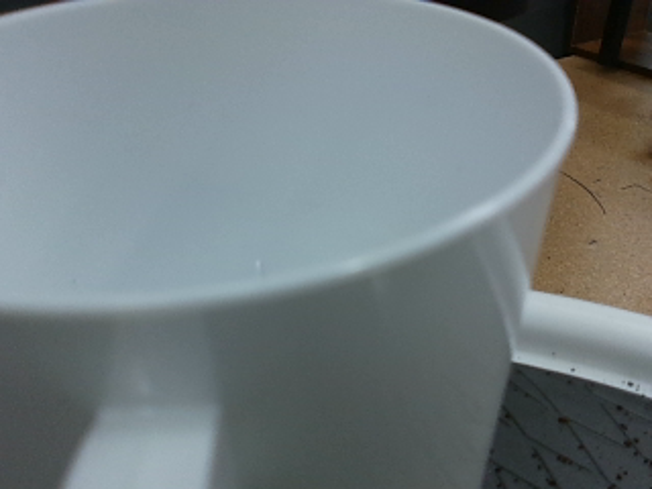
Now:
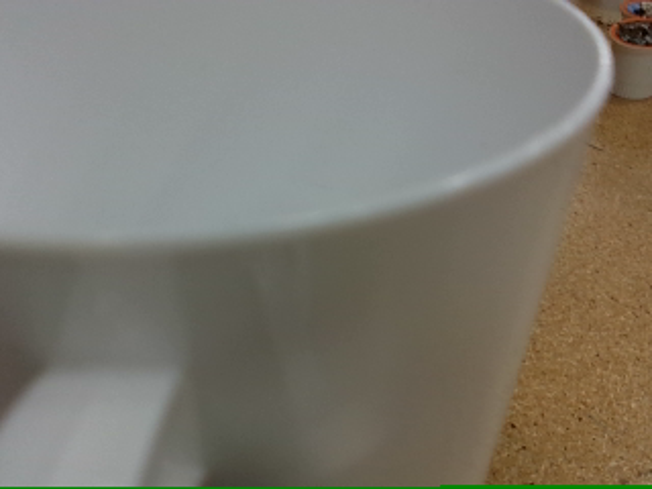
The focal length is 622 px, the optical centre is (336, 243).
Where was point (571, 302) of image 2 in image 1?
[613, 268]
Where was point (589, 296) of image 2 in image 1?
[626, 267]
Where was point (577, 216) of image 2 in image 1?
[626, 227]
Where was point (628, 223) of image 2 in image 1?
out of view
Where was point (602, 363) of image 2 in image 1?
[626, 297]
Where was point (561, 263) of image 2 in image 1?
[611, 249]
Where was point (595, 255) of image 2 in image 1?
[634, 247]
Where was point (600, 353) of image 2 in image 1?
[626, 293]
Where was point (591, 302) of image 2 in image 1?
[626, 269]
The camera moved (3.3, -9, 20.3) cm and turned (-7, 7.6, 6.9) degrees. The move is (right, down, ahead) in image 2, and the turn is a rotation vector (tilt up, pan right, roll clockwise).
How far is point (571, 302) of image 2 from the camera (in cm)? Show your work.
In image 1: (613, 268)
Lens distortion: small
Without the rotation = (613, 268) rotated by (7, -7.6, -6.9) degrees = (517, 165)
Parallax in y = 165 - 302 = -137 px
Pixels from centre = 165 - 243 = -78 px
Depth = (focal length * move down - pixels from centre * move ahead) / parallax = (622 * (-9) - (-78) * 20.3) / (-137) = (-5598 - (-1583.4)) / (-137) = -4014.6 / (-137) = 29.3 cm
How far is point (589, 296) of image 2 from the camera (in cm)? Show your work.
In image 1: (626, 267)
Lens distortion: small
Without the rotation = (626, 267) rotated by (7, -7.6, -6.9) degrees = (529, 163)
Parallax in y = 163 - 296 = -133 px
Pixels from centre = 163 - 243 = -80 px
Depth = (focal length * move down - pixels from centre * move ahead) / parallax = (622 * (-9) - (-80) * 20.3) / (-133) = (-5598 - (-1624)) / (-133) = -3974 / (-133) = 29.9 cm
